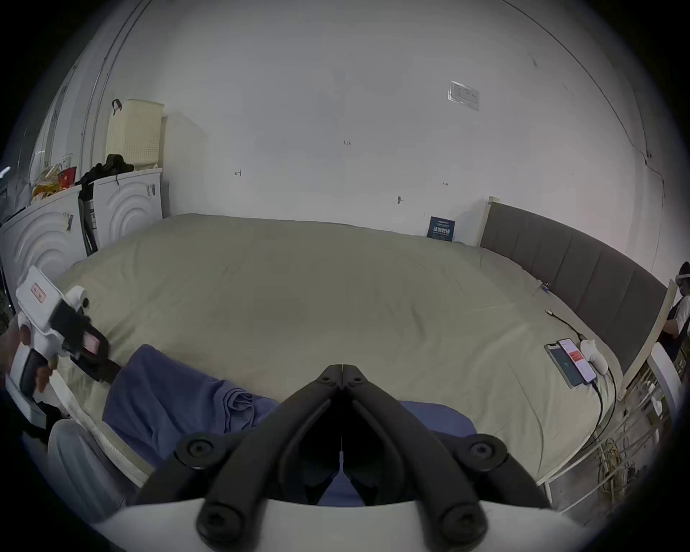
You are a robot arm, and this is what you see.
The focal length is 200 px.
The point at column 305, row 412 sits 6.1cm from the camera.
The distance from the camera to the point at column 384, row 303 comes out to 42.9cm.
The point at column 384, row 303 and the point at column 166, row 256 sit about 67.6cm from each other.
Depth-wise, of the point at column 360, row 184 and the point at column 298, row 235, the nearer is the point at column 298, row 235.
Measured point to point, the point at column 317, row 281 and the point at column 287, row 251 are 21.1cm apart.
